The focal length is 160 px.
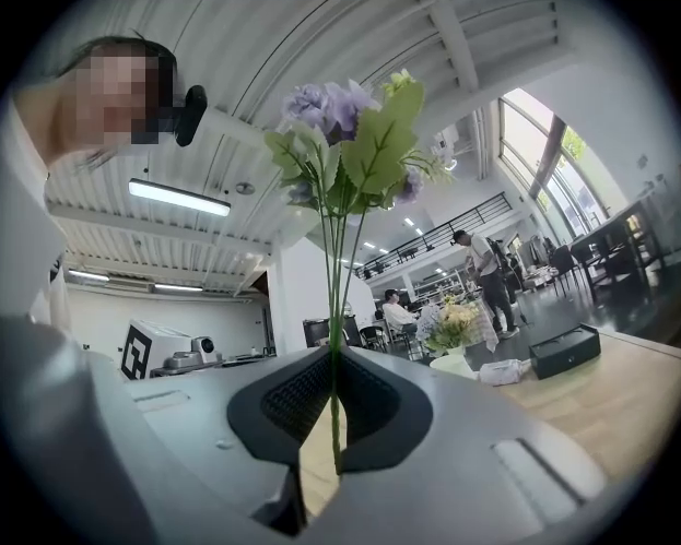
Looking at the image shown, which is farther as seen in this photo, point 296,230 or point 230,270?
point 230,270

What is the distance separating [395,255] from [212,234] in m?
6.66

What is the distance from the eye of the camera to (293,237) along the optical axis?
2.60 m

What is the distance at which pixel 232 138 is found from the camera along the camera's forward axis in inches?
44.32

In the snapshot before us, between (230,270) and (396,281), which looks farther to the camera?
(396,281)

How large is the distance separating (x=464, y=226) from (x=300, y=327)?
6.55 meters

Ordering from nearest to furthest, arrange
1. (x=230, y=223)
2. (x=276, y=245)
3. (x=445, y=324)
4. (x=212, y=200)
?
(x=445, y=324) → (x=212, y=200) → (x=230, y=223) → (x=276, y=245)

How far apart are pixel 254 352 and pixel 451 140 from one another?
7.58 metres

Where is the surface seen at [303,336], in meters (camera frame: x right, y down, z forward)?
(-0.581, 1.011, 2.457)

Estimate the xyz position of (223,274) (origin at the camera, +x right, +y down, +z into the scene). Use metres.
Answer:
(-2.956, 0.064, 3.674)

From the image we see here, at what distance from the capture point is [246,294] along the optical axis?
490.2 cm

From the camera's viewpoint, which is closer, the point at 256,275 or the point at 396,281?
the point at 256,275

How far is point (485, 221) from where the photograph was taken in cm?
463.9

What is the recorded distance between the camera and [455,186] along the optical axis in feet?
17.27

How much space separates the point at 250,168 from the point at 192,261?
2.80 metres

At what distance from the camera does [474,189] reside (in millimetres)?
4757

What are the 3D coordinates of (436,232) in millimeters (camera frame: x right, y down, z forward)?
(3950, -1654, 6103)

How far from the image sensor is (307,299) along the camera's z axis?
2913 millimetres

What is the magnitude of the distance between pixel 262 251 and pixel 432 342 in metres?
3.07

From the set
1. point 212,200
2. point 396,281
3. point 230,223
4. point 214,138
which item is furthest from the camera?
point 396,281

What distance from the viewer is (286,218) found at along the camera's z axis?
2.50m

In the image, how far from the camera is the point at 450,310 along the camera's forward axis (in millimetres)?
527

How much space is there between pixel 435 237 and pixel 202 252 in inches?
298.28
